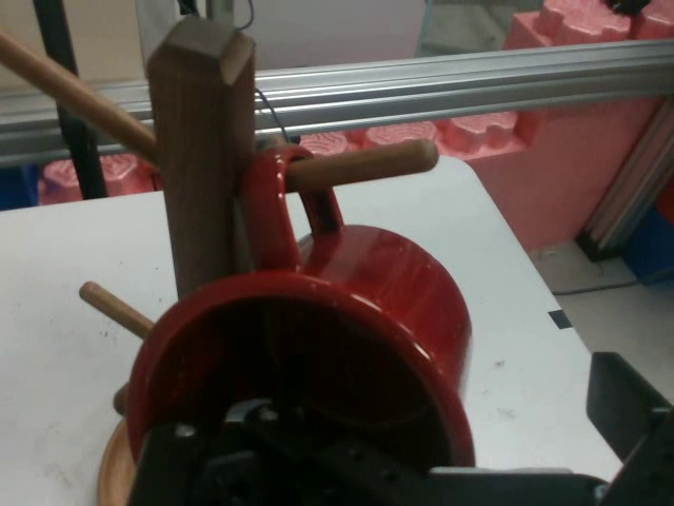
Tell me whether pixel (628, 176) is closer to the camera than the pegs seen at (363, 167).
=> No.
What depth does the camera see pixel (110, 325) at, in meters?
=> 0.460 meters.
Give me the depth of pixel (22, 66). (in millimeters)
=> 178 millimeters.
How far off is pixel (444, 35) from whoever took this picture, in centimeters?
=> 182.4 centimeters.
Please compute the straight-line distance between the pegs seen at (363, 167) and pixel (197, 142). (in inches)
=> 1.9 inches.
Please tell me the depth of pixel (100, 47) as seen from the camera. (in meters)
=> 0.694 meters.
